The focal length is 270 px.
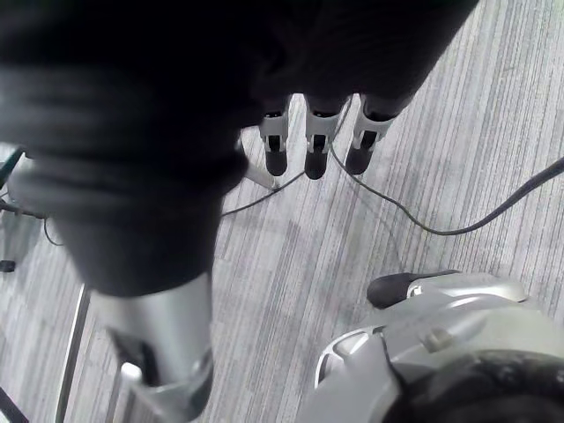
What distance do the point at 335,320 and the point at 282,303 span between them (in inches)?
5.11

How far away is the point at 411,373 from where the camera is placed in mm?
136

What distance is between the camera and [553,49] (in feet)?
1.656

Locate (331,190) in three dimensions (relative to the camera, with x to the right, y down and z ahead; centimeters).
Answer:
(13.7, -7.3, 64.3)

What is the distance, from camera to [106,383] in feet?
2.710

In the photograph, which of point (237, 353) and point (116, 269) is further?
point (237, 353)

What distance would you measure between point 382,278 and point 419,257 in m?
0.086

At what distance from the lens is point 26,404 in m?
0.980

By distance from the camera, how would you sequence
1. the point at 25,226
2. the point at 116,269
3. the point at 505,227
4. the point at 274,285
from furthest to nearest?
1. the point at 25,226
2. the point at 274,285
3. the point at 505,227
4. the point at 116,269

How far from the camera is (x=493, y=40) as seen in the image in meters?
0.549

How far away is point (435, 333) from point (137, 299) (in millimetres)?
155

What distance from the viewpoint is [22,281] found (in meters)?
1.124

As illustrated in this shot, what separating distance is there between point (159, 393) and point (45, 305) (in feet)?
4.297

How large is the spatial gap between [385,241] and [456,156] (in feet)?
0.739

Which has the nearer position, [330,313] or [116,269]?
[116,269]

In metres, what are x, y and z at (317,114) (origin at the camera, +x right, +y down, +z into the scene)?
(0.021, -0.053, 0.132)

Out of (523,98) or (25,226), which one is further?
(25,226)

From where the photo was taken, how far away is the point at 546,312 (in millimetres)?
461

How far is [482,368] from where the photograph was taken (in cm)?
13.0

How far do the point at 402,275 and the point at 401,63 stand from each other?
22.30 inches

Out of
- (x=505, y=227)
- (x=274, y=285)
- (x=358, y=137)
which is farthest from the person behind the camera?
(x=274, y=285)

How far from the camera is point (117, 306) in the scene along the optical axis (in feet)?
0.221

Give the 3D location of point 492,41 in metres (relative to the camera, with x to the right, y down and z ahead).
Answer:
(0.457, -0.377, 0.551)
